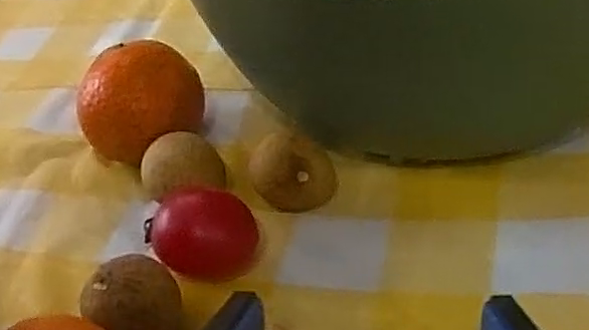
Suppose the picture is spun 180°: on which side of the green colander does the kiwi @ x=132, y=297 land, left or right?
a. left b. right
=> b
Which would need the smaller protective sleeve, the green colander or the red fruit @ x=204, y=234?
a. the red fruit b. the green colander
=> a
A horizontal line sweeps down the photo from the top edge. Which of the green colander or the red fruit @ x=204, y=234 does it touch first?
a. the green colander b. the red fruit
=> a
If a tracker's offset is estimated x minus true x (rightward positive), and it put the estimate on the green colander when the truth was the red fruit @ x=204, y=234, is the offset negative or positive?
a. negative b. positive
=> b
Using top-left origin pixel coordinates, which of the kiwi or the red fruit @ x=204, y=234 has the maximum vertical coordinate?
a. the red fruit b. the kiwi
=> b
